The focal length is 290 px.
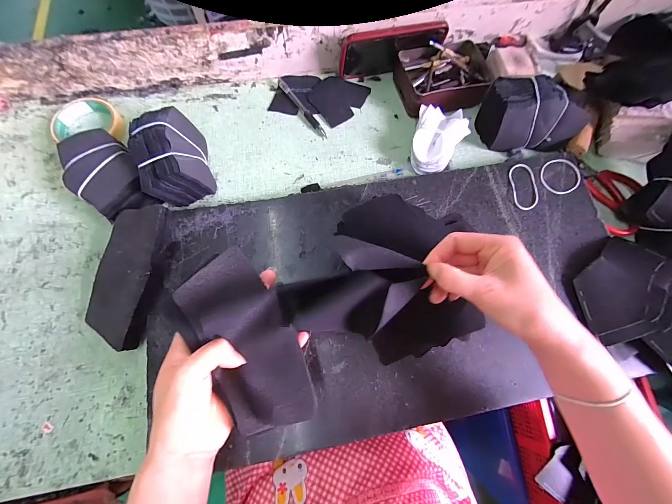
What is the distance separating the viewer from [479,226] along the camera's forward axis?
386mm

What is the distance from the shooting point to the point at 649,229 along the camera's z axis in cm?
39.5

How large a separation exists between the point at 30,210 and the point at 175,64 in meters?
0.289

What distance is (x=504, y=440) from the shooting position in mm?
610

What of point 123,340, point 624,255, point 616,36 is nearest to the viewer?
point 123,340

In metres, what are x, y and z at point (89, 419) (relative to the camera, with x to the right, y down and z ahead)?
(-0.273, 0.186, 0.321)

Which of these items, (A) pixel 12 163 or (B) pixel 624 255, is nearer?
(B) pixel 624 255

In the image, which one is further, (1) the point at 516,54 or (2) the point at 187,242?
(1) the point at 516,54

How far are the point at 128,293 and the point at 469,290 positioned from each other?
1.138 feet

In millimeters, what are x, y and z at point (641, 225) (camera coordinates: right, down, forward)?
(424, -37, 402)

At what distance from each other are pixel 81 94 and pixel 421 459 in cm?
72.3

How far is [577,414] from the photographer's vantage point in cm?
24.0

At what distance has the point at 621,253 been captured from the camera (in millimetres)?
361

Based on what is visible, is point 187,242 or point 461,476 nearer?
point 187,242

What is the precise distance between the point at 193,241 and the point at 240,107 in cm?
24.1

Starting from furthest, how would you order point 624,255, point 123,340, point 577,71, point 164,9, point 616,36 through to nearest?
point 164,9 → point 577,71 → point 616,36 → point 624,255 → point 123,340

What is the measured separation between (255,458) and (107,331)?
21.5cm

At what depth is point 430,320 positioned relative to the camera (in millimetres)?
322

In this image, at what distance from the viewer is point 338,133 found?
1.488ft

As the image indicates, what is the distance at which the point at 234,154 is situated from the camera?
43.6 cm

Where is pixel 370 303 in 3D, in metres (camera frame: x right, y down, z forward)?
(0.031, 0.047, 0.263)

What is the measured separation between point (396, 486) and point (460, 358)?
15.5cm

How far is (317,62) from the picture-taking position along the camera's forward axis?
47.0 centimetres
